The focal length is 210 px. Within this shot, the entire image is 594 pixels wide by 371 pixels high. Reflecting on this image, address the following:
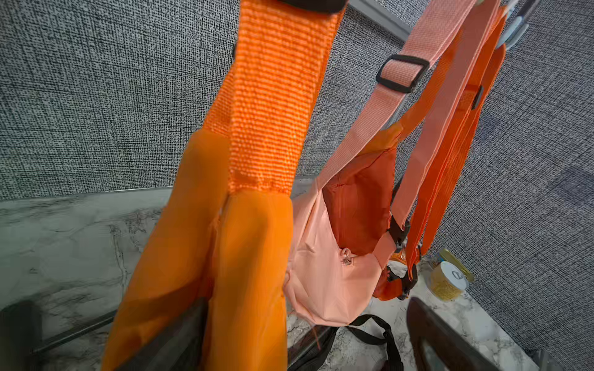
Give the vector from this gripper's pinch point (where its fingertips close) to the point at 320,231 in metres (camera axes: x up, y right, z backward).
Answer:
(0.000, 0.021, -0.168)

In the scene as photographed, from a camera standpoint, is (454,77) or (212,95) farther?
(212,95)

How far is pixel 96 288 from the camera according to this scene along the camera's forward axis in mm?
302

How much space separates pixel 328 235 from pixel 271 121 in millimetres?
241

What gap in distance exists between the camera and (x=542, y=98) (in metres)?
0.489

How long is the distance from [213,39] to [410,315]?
1.573 ft

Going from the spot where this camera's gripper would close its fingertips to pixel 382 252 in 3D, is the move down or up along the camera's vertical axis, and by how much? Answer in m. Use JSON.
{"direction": "down", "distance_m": 0.056}

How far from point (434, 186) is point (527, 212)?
1.423 ft

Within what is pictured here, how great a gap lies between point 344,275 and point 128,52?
519 mm

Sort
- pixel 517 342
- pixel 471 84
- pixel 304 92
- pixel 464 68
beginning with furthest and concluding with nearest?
pixel 517 342 > pixel 471 84 > pixel 464 68 > pixel 304 92

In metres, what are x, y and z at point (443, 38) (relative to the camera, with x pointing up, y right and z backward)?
(0.122, 0.120, -0.179)

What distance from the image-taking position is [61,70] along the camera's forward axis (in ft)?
1.061

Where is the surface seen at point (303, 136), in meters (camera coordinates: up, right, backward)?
(0.017, 0.000, -0.071)

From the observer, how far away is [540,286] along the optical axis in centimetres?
52.1

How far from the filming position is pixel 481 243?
1.991 feet

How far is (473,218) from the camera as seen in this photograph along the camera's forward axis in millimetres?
615

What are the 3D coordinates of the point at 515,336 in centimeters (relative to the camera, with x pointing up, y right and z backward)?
(-37.9, 58.2, -56.6)

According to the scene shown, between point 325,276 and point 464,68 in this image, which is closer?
point 464,68

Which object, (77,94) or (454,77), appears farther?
(77,94)

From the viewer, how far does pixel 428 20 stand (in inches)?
7.41

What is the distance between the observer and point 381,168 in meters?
0.328

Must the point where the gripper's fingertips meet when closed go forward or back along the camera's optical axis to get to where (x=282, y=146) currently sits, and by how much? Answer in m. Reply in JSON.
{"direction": "back", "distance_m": 0.026}

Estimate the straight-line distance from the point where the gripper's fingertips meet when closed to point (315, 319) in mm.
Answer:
241

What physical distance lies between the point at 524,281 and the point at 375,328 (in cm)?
45.7

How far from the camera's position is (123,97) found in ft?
1.234

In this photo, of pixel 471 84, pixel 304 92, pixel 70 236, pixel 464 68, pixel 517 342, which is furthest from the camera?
pixel 517 342

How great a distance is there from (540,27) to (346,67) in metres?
0.444
